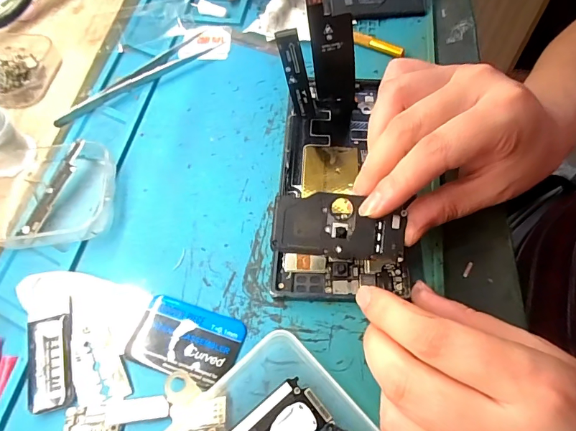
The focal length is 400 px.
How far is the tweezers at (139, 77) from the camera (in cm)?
29.0
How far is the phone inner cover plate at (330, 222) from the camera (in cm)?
20.9
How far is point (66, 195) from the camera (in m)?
0.227
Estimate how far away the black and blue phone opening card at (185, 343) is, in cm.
20.5
